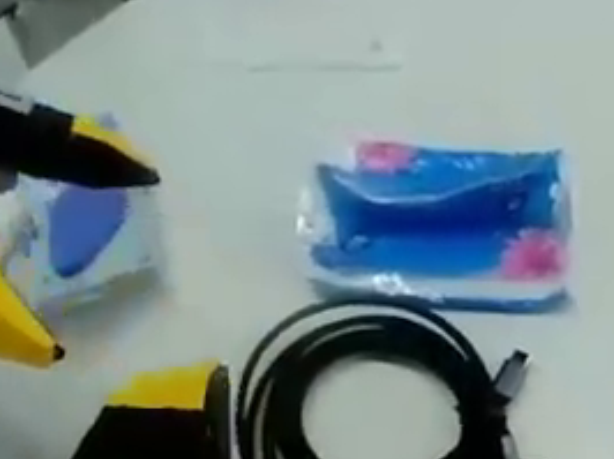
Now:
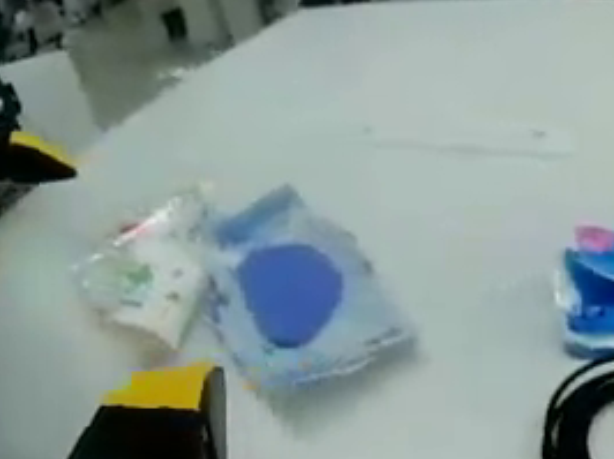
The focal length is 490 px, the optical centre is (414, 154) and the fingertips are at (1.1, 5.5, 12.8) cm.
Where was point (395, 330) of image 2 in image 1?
[147, 258]
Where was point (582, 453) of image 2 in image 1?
[288, 419]
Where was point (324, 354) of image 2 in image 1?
[86, 281]
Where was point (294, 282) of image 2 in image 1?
[88, 212]
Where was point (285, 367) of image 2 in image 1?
[52, 294]
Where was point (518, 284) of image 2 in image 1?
[288, 210]
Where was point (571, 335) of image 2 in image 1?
[316, 270]
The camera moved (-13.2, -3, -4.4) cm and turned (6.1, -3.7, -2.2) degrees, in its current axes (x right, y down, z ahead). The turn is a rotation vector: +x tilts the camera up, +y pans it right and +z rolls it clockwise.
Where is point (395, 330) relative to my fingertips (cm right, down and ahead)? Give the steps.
In image 1: (147, 258)
Lens distortion: too large to triangulate
Estimated depth ≈ 29.8 cm
Right of the camera ≈ -1.2 cm
Down from the camera ≈ 11.3 cm
From the fingertips = (right, down, depth) - fingertips = (-1.2, 11.3, 29.8) - (1.1, 5.5, 12.8) = (-2.3, 5.8, 17.0) cm
Would the fingertips close on that exact spot? no
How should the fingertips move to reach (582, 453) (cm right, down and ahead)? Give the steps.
In image 1: (288, 419)
Lens distortion: too large to triangulate
Estimated depth ≈ 20.8 cm
Right of the camera ≈ 8.7 cm
Down from the camera ≈ 15.5 cm
From the fingertips = (right, down, depth) - fingertips = (8.7, 15.5, 20.8) - (1.1, 5.5, 12.8) = (7.6, 10.0, 8.0) cm
Would the fingertips close on that exact spot? no
